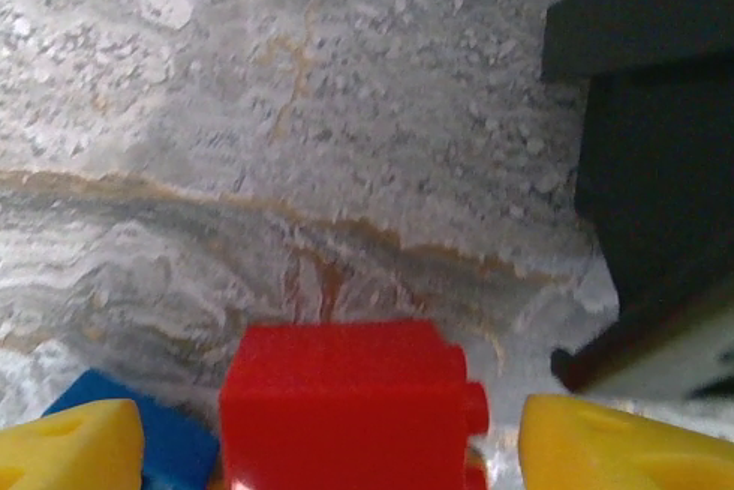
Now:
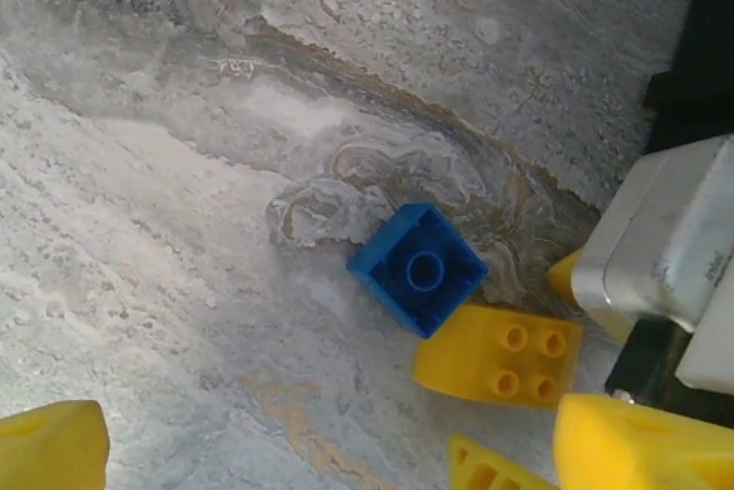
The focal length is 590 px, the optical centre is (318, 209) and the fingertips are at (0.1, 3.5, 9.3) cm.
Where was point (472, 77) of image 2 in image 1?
[163, 101]
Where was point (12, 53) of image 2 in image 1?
out of view
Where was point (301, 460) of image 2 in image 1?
out of view
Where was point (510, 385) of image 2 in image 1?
out of view
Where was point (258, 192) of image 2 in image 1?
out of view
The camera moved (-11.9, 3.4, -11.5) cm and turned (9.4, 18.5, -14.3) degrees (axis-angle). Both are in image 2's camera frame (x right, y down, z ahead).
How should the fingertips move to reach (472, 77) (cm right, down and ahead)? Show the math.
In image 1: (163, 101)
Lens distortion: small
Without the rotation = (163, 101) rotated by (-9.4, -18.5, 14.3) degrees = (-34, 126)
Disparity in x = -34 − 472 = -506 px
Pixels from centre = -34 − 318 = -352 px
Depth = (focal length × move right − pixels from centre × move ahead) ÷ disparity = (590 × (-11.9) − (-352) × (-11.5)) ÷ (-506) = (-7021 − 4048) ÷ (-506) = -11069 ÷ (-506) = 21.9 cm
Right of the camera = (x − centre x) × depth ÷ focal length = (472 − 318) × 21.9 ÷ 590 = 5.7 cm
Down from the camera = (y − centre y) × depth ÷ focal length = (77 − 209) × 21.9 ÷ 590 = -4.9 cm
Offset = (right, down, depth) − fingertips = (5.7, -4.9, 21.9) − (0.1, 3.5, 9.3) = (5.6, -8.4, 12.6) cm
Is that point where the fingertips would close? no
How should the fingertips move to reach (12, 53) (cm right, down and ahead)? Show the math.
In image 1: out of view, so can't triangulate
Estimated depth ≈ 17.6 cm
Right of the camera = (x − centre x) × depth ÷ focal length = (12 − 318) × 17.6 ÷ 590 = -9.1 cm
Down from the camera = (y − centre y) × depth ÷ focal length = (53 − 209) × 17.6 ÷ 590 = -4.7 cm
Offset = (right, down, depth) − fingertips = (-9.1, -4.7, 17.6) − (0.1, 3.5, 9.3) = (-9.2, -8.2, 8.3) cm
Is that point where the fingertips would close? no
